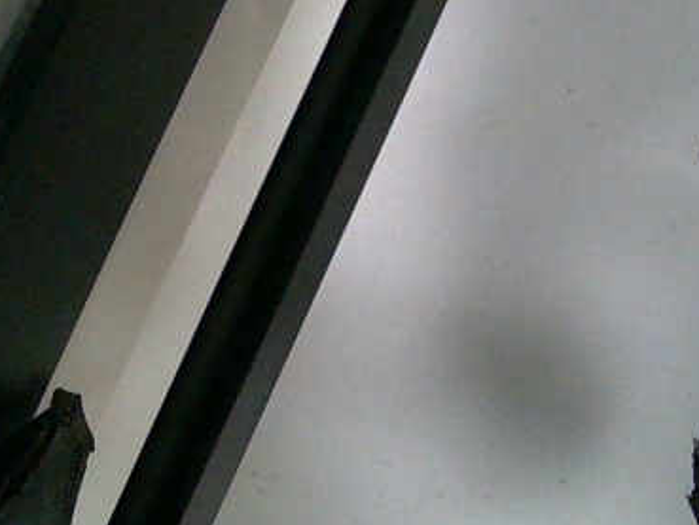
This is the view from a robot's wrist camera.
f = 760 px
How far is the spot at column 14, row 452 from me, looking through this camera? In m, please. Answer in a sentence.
The spot at column 14, row 452 is at a depth of 0.083 metres.
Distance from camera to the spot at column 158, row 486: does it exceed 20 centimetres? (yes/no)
no
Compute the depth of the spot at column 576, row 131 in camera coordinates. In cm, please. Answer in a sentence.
The spot at column 576, row 131 appears at a camera distance of 23.7 centimetres.
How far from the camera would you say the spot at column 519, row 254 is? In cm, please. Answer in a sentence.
The range from the camera to the spot at column 519, row 254 is 23.5 centimetres.
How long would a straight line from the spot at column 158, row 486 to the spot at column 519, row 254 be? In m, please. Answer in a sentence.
A string stretched from the spot at column 158, row 486 to the spot at column 519, row 254 would measure 0.170 metres.
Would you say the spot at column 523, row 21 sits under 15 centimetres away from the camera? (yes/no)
no
